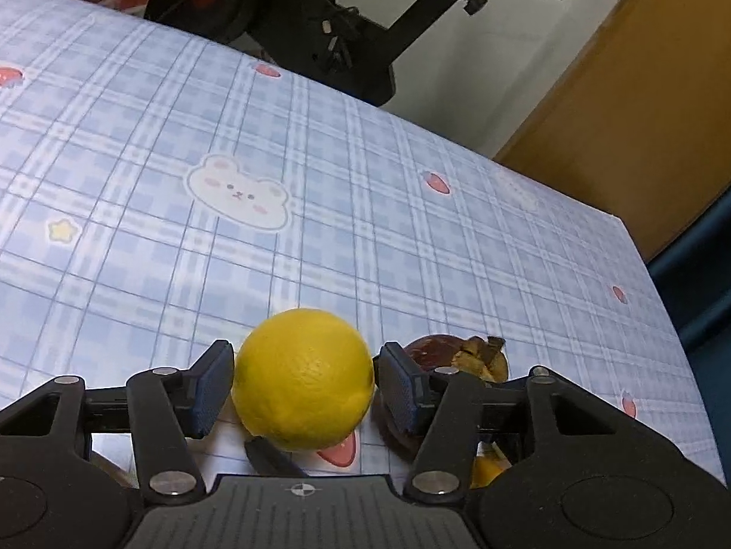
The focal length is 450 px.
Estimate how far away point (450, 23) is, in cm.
105.2
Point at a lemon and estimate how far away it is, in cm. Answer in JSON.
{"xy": [304, 379], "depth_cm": 14.8}
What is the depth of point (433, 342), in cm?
19.6
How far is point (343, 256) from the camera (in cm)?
26.7
